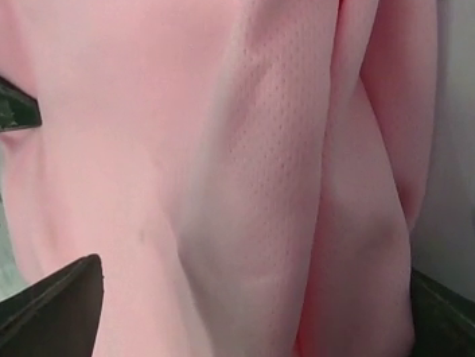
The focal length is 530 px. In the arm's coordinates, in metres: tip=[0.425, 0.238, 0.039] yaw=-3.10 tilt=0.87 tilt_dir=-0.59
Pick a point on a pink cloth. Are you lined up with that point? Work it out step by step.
Pink cloth: pixel (160, 16)
Spot straight below the gripper: (303, 233)
Error right in the picture ≈ -0.024 m
Error up in the picture ≈ 0.066 m
Picture right, in the arm's axes = (cos(yaw), sin(yaw)) = (cos(-3.10), sin(-3.10)) = (-0.999, -0.042)
Picture up, in the arm's axes = (-sin(yaw), cos(yaw)) = (0.042, -0.999)
Move = error right × picture right + error up × picture up = -0.024 × (-0.999, -0.042) + 0.066 × (0.042, -0.999) = (0.027, -0.065) m
Goal = tip + move = (0.425, 0.238) + (0.027, -0.065) = (0.452, 0.173) m
Distance to move = √(0.027² + (-0.065)²) = 0.070 m
Lined up (within 0.02 m)? 0.070 ≥ 0.02, so no
